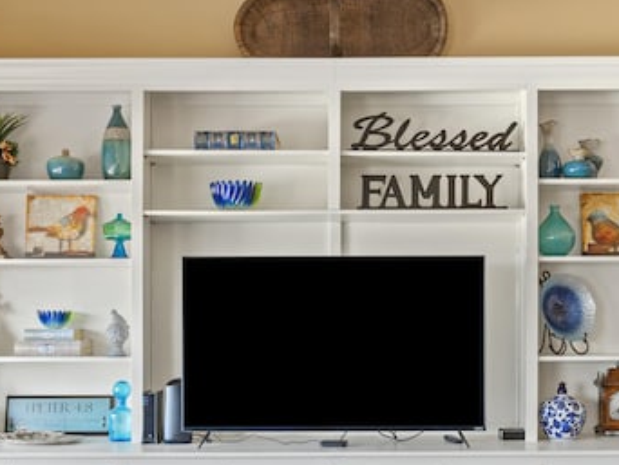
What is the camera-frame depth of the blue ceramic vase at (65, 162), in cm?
410.9
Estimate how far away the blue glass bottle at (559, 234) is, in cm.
414.1
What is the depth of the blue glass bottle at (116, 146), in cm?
410.5
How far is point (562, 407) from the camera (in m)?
4.08
